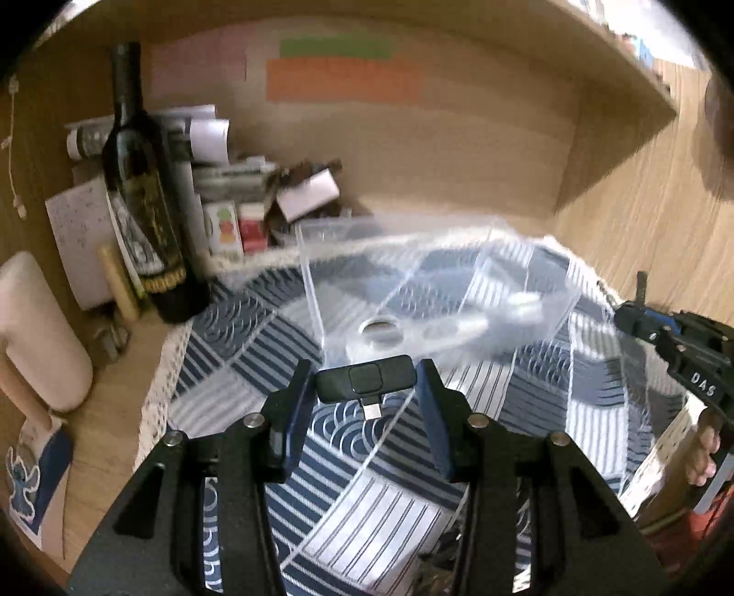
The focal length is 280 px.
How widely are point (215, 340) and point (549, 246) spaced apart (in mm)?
526

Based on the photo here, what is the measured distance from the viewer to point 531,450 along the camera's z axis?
2.50 inches

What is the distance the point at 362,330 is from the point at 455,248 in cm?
24.0

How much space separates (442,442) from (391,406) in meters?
0.135

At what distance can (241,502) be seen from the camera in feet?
0.146

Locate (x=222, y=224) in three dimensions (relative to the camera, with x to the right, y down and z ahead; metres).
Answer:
(-0.156, -0.078, 0.272)

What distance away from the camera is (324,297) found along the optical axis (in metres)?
0.297

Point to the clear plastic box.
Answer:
[436, 284]

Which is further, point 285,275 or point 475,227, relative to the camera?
point 475,227

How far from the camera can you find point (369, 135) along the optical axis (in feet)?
1.119

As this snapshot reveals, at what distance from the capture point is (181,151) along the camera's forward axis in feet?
0.677

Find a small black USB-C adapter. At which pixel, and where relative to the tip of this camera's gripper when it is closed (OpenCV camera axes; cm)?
[366,381], offset (0.0, 0.1, -1.6)

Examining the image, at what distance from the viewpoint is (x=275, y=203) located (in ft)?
1.016

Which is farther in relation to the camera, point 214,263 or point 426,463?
point 214,263

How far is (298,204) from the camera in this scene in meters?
0.314

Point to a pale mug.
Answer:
(36, 330)

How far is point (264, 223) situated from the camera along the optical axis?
297 millimetres

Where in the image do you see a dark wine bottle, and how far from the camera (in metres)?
(147, 196), 0.169 metres

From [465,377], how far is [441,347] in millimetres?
49

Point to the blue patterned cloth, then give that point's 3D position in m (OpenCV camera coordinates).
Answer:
[367,459], at (0.001, 0.110, 0.169)

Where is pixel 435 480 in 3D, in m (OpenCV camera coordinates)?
(0.047, 0.125, 0.159)

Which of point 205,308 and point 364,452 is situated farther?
point 205,308
